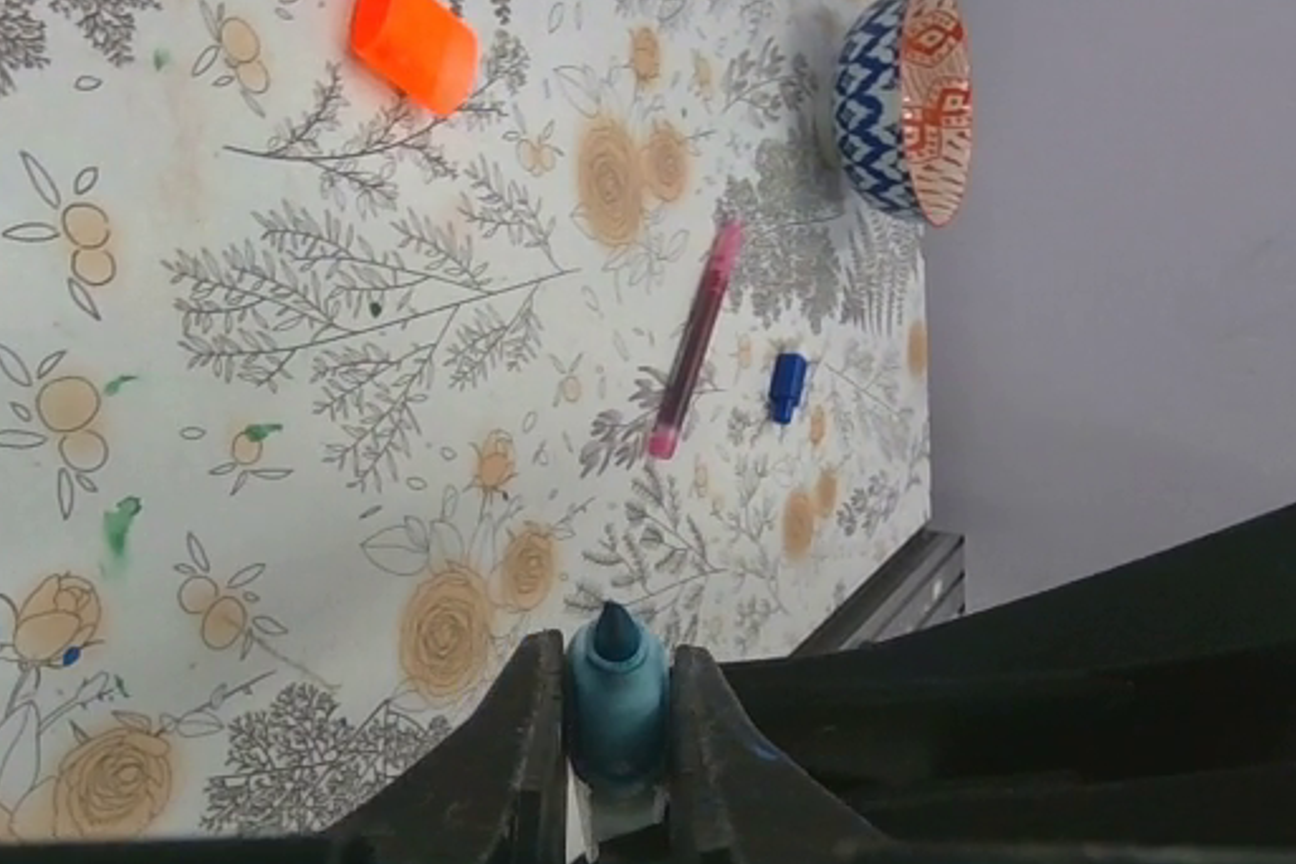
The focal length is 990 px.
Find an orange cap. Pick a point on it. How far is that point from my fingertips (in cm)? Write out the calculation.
Where the fingertips would meet: at (620, 662), depth ≈ 14.9 cm
Orange cap: at (413, 36), depth ≈ 25.4 cm
Forward = object depth - fingertip depth = 25.4 - 14.9 = 10.5 cm
Right of the fingertips ≈ -5.5 cm
Down from the fingertips ≈ -14.8 cm
Straight-line distance = √(forward² + right² + down²) = √(10.5² + (-5.5)² + (-14.8)²) = 19.0 cm
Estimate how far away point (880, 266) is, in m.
0.589
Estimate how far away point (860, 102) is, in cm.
45.6
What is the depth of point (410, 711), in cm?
28.7
